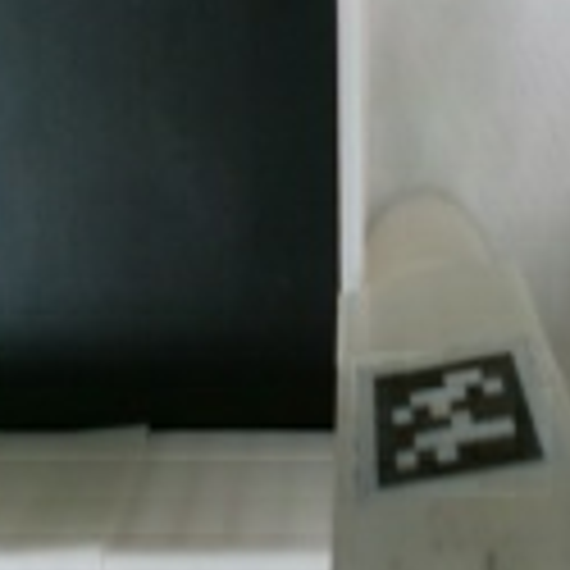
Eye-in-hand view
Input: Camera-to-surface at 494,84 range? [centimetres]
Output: 14.0 centimetres, roughly.
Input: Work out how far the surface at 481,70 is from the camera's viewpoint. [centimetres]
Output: Around 13.9 centimetres.
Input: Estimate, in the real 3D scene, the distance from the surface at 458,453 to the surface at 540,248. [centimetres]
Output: It's about 6.9 centimetres.
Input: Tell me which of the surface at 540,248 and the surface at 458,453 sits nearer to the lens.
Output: The surface at 458,453 is closer to the camera.
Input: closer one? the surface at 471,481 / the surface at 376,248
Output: That would be the surface at 471,481.
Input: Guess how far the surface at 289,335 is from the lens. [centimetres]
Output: 15.7 centimetres.
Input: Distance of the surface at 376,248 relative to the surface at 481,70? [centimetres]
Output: 2.9 centimetres
